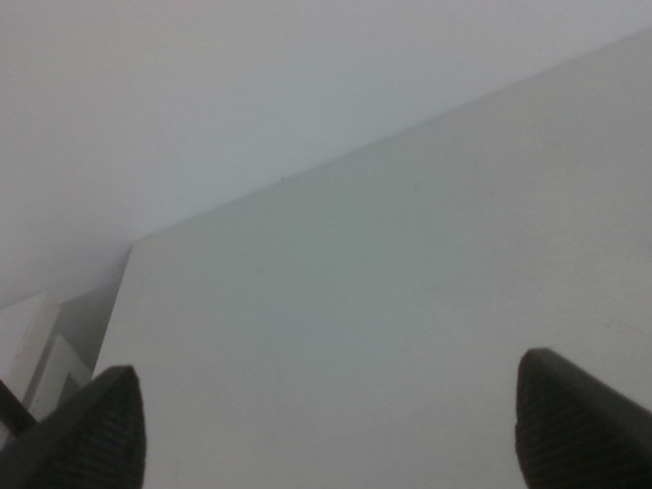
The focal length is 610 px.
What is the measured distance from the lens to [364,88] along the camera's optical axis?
61.4 centimetres

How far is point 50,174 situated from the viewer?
61.7 cm

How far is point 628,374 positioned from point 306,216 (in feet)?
1.075

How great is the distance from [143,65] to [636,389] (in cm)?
48.4

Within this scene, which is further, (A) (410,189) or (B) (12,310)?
(B) (12,310)

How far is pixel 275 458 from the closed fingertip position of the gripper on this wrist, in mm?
246

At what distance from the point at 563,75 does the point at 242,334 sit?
415 mm

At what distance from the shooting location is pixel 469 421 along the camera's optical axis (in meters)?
0.318

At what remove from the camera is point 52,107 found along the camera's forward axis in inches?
22.98

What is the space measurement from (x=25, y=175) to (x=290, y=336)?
1.170 feet

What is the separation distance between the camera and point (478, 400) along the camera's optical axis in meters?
0.327

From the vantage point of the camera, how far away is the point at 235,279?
20.70 inches

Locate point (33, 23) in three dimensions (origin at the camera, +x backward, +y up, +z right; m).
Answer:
(-0.545, 0.196, -0.260)

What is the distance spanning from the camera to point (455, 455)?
1.000 feet

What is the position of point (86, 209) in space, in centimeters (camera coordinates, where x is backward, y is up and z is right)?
(-64.2, 3.6, -25.1)

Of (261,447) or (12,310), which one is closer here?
(261,447)

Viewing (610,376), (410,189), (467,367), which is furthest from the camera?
(410,189)

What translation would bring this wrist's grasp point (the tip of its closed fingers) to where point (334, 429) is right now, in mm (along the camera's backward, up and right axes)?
(-227, -73, 3)

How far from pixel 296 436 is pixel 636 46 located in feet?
1.687

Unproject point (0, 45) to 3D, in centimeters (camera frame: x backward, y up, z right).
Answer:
(-55.0, 17.9, -29.2)

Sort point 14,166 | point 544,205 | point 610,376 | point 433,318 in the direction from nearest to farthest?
point 610,376, point 433,318, point 544,205, point 14,166

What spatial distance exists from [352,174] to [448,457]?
1.157 ft

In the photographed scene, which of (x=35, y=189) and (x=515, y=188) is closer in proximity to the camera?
(x=515, y=188)

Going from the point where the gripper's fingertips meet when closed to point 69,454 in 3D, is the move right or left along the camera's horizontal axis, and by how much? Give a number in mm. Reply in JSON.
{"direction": "left", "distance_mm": 38}

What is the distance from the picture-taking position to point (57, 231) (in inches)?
25.58

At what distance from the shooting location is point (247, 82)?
0.595 metres

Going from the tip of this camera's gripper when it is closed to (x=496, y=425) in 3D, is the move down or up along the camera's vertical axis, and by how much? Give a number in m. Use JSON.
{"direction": "down", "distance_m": 0.059}
